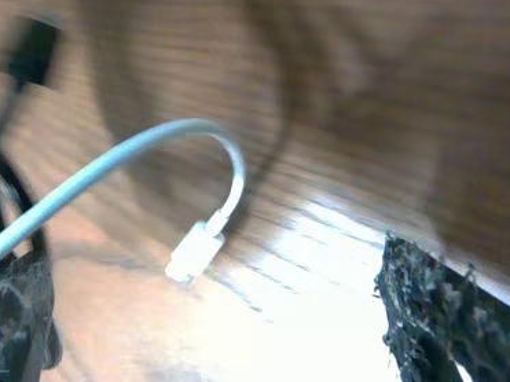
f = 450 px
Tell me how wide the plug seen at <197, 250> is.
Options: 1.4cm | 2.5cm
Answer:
1.4cm
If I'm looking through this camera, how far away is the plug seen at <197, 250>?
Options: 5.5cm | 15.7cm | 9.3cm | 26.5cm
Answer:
15.7cm
